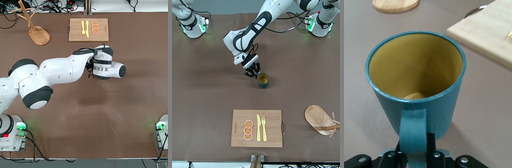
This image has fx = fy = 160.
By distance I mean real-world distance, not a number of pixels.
Straight-line distance, point (410, 118) to point (355, 117): 17 centimeters.
From the lens, the cup at (418, 94) is about 21 centimeters away.
The distance separating point (505, 150) and the cup at (418, 94) is roughly 13 centimeters.
